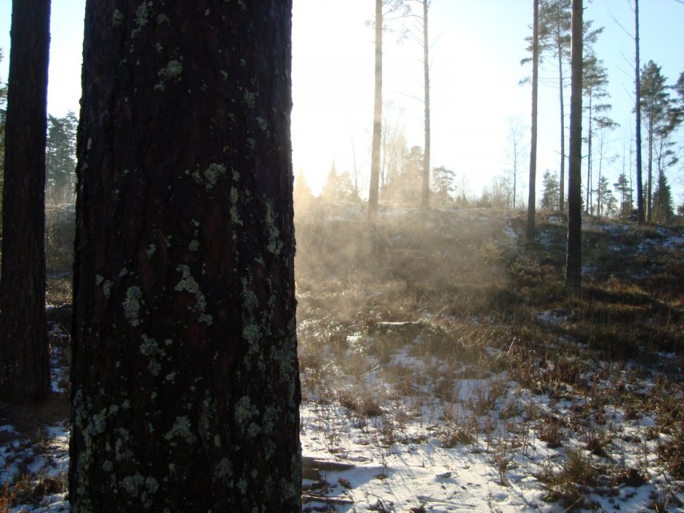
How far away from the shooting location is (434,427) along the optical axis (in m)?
4.68

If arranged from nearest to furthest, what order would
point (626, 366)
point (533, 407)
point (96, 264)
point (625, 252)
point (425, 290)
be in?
point (96, 264) < point (533, 407) < point (626, 366) < point (425, 290) < point (625, 252)

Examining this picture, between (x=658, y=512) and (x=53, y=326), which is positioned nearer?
(x=658, y=512)

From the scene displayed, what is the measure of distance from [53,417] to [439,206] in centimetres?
2133

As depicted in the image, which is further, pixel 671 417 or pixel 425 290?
pixel 425 290

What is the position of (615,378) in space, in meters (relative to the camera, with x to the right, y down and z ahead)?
(3.98, 1.78, 6.25)

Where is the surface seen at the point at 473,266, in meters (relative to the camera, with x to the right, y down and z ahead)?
(4.48, 0.33, 14.59)

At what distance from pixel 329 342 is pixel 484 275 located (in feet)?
22.9

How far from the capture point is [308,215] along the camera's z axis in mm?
20641

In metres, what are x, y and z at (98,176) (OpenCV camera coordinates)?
(-0.66, -0.22, 1.17)

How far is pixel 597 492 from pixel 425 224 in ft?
54.6

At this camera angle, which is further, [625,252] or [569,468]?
[625,252]

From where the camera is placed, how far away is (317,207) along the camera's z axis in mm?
22156

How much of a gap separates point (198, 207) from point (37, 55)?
598 centimetres

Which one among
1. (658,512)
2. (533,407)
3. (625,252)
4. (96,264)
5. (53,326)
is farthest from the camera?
(625,252)

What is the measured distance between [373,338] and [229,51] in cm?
729

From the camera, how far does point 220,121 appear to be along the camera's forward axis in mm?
1184

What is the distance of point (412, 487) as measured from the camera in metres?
3.38

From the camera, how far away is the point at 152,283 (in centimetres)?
112

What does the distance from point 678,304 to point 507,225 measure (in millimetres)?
9664

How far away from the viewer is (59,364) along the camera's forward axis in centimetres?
695

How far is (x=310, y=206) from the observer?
22188 millimetres

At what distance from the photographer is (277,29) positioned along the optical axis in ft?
4.42
